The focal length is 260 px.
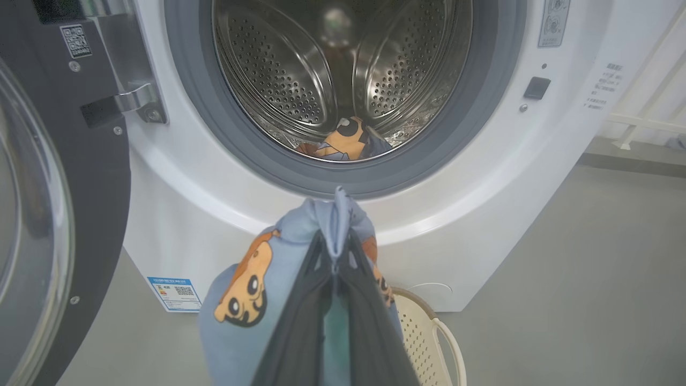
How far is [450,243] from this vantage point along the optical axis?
389 millimetres

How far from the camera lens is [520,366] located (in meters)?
0.457

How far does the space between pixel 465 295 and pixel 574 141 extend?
0.325m

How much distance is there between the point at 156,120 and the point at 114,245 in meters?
0.121

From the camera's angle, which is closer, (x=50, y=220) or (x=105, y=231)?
(x=50, y=220)

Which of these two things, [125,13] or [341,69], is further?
[341,69]

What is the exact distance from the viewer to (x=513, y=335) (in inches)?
19.71

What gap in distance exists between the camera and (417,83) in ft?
1.772

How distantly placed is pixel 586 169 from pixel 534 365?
1.005m

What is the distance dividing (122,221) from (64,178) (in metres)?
0.075

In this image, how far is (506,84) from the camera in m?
0.262

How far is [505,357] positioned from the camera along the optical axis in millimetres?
468

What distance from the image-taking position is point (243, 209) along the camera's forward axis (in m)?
0.336

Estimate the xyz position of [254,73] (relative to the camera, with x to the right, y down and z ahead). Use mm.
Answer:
(-166, -214, 490)

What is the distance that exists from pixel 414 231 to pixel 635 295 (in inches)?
26.13

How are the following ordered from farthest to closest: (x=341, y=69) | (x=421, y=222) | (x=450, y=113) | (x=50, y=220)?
(x=341, y=69)
(x=421, y=222)
(x=450, y=113)
(x=50, y=220)

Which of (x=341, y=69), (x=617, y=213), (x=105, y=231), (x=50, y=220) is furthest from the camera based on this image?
(x=617, y=213)

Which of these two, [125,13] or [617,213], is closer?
[125,13]

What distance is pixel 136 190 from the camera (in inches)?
11.44

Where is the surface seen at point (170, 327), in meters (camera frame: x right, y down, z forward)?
(-0.309, 0.250, 0.460)

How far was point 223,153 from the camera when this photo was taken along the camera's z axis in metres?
0.285

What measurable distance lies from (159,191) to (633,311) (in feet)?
3.094

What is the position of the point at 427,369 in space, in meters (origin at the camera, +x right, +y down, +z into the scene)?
(0.127, 0.276, 0.394)
